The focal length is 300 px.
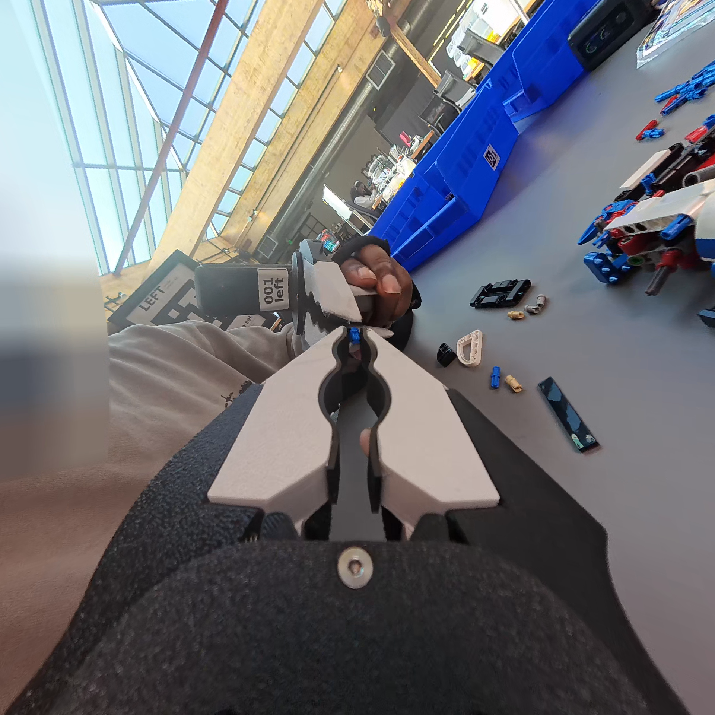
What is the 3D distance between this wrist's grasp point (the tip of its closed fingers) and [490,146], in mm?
502

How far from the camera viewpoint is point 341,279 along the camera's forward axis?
18.1cm

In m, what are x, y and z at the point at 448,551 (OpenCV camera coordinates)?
(0.016, 0.033, 0.051)

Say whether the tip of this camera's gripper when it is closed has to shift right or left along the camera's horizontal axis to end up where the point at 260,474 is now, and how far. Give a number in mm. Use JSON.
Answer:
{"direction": "left", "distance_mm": 22}

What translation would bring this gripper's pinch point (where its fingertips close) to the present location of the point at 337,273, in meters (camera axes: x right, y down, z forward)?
(-0.012, -0.037, 0.032)

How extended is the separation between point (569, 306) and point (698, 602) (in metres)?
0.15

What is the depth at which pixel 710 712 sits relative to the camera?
75 millimetres

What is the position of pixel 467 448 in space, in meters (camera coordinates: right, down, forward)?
(0.028, 0.023, 0.075)

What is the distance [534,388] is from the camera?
17.7 cm

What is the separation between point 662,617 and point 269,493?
0.402 ft

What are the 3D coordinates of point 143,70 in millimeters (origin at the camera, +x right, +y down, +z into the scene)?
(-3285, -4406, 4607)

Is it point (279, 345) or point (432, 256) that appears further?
point (432, 256)

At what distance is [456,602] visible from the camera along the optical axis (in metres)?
0.05

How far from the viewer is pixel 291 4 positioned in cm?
380.7

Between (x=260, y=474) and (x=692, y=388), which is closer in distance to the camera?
(x=260, y=474)

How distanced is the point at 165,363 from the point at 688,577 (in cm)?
42.8

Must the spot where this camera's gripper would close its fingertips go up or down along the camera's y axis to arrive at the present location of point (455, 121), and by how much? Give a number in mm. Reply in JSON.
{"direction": "up", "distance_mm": 440}

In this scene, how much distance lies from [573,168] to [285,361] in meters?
0.41

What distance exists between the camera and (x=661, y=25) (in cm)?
30.4

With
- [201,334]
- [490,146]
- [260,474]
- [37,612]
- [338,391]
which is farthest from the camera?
[490,146]

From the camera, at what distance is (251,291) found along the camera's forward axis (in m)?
0.27

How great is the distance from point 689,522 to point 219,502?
14.2 centimetres

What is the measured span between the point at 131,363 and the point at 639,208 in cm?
44.5

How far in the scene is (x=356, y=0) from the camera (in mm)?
4973

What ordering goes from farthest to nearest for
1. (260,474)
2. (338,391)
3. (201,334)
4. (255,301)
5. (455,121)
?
(455,121) > (201,334) > (255,301) > (338,391) > (260,474)

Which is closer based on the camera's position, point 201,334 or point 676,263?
point 676,263

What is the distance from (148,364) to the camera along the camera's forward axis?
34.7 centimetres
